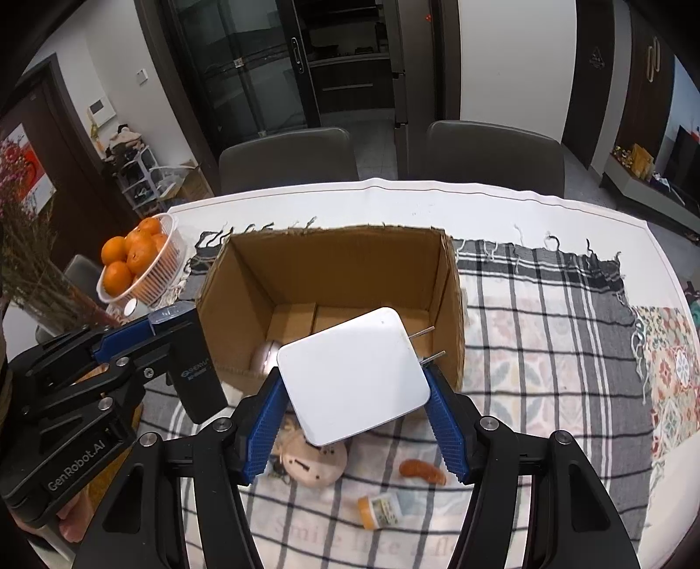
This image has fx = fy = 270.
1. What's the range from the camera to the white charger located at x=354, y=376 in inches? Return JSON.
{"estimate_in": 4.0}
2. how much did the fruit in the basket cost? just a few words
can't tell from the photo
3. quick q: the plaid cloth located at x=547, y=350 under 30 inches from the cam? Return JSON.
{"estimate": true}
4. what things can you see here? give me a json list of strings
["cardboard box", "white rounded block with two metal prongs", "basket of oranges", "checked cloth", "table", "two dark chairs", "small bottle with an orange cap", "dried flowers", "black and blue gripper"]
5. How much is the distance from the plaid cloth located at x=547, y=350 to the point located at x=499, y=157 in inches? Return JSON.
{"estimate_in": 17.9}
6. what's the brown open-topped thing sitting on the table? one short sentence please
it's an open cardboard box.
